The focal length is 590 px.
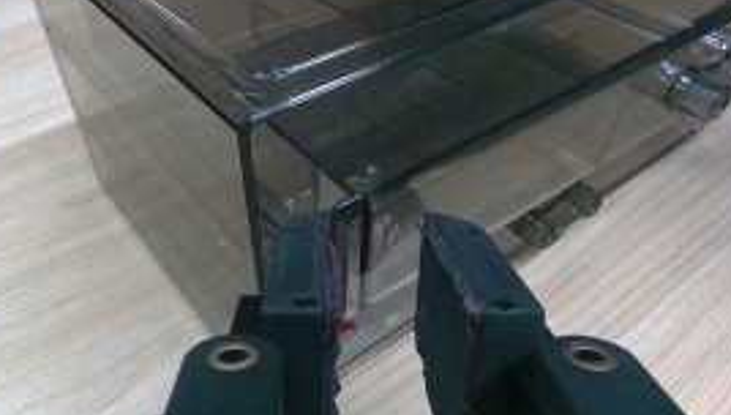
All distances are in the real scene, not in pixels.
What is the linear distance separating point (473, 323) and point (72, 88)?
0.177m

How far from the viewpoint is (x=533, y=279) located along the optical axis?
8.49 inches

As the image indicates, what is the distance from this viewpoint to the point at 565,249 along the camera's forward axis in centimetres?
22.8

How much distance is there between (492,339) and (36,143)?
247mm

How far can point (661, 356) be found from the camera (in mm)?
195

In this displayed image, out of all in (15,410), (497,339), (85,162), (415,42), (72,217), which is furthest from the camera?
(85,162)

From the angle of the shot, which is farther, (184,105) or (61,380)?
(61,380)

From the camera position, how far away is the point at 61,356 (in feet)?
0.595

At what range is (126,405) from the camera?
0.171 m

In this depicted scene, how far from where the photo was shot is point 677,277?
221 mm

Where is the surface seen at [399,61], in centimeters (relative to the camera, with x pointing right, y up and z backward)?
(0.5, 2.4, -10.0)

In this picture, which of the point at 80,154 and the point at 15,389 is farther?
the point at 80,154

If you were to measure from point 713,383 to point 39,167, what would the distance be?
0.264 meters

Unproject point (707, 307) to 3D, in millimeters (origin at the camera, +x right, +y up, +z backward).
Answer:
(118, -35, -212)

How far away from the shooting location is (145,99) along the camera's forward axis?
128mm

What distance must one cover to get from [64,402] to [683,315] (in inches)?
8.07

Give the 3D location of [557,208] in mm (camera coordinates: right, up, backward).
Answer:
(67, -1, -214)

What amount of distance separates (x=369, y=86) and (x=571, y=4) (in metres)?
0.068

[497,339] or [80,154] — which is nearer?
[497,339]

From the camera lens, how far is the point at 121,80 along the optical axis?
0.141 metres

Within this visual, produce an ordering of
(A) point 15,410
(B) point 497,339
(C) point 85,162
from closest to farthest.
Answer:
(B) point 497,339, (A) point 15,410, (C) point 85,162

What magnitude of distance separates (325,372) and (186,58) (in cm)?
6.3

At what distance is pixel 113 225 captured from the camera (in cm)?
22.4
